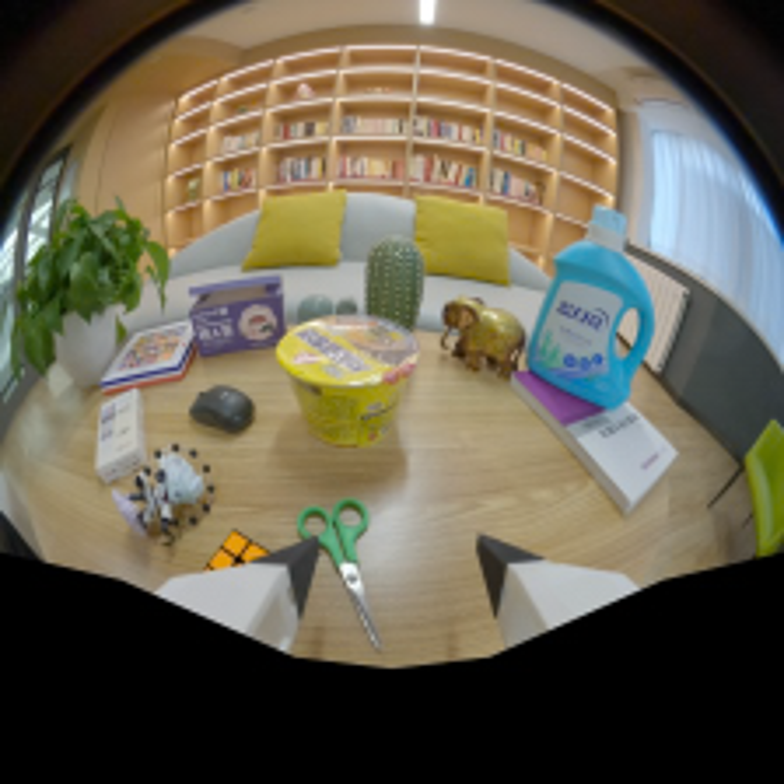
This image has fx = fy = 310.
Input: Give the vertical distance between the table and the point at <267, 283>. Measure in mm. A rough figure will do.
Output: 109 mm
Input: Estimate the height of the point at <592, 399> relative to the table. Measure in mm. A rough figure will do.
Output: 30 mm
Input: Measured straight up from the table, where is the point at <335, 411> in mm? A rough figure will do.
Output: 60 mm
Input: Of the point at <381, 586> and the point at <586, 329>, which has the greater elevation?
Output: the point at <586, 329>
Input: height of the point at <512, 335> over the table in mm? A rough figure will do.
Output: 74 mm
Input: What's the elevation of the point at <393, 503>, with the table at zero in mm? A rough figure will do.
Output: 0 mm
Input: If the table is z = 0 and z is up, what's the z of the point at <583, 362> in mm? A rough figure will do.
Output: 76 mm
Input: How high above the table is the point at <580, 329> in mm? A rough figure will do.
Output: 119 mm
